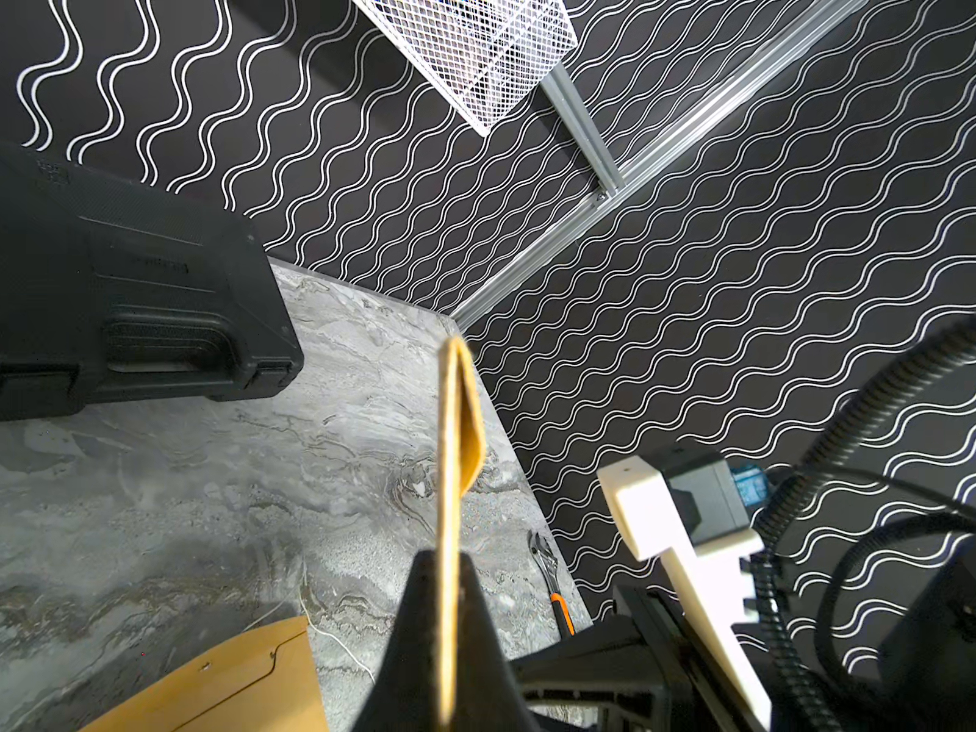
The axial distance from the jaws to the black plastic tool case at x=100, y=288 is 7.9in.
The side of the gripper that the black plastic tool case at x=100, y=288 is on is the left.
